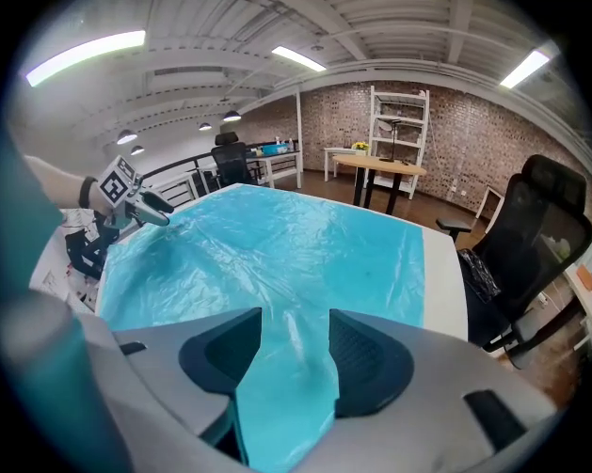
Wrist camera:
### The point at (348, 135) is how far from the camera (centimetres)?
roughly 292.4 centimetres

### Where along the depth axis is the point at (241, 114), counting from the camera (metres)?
roughly 4.454 metres

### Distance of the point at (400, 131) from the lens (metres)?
roughly 2.149 metres

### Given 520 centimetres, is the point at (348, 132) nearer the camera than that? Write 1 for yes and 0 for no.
1

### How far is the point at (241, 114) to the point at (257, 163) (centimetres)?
roughly 355.9 centimetres

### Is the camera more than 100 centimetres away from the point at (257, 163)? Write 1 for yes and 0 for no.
1

